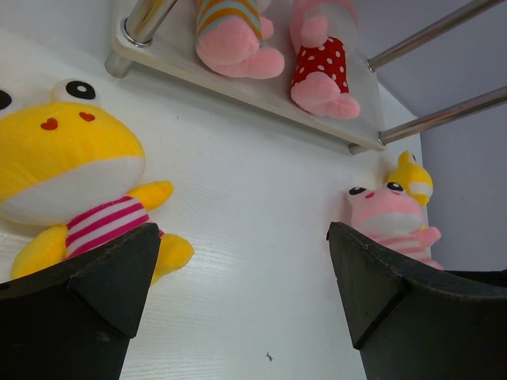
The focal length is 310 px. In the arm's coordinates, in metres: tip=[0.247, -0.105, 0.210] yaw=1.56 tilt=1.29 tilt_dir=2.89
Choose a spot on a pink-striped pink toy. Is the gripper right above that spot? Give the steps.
Pink-striped pink toy: pixel (388, 215)
Going straight down, the gripper lands at: (116, 261)
Gap right in the picture ≈ 0.380 m
Gap up in the picture ≈ 0.089 m
Picture right, in the arm's axes = (cos(yaw), sin(yaw)) = (cos(1.56), sin(1.56)) = (0.011, 1.000)
Picture up, in the arm's axes = (-sin(yaw), cos(yaw)) = (-1.000, 0.011)
Move = gap right × picture right + gap up × picture up = 0.380 × (0.011, 1.000) + 0.089 × (-1.000, 0.011) = (-0.085, 0.381) m
Goal = tip + move = (0.247, -0.105) + (-0.085, 0.381) = (0.162, 0.276) m
Distance to move = √((-0.085)² + 0.381²) = 0.390 m
Lined up (within 0.02 m)? 0.390 ≥ 0.02, so no
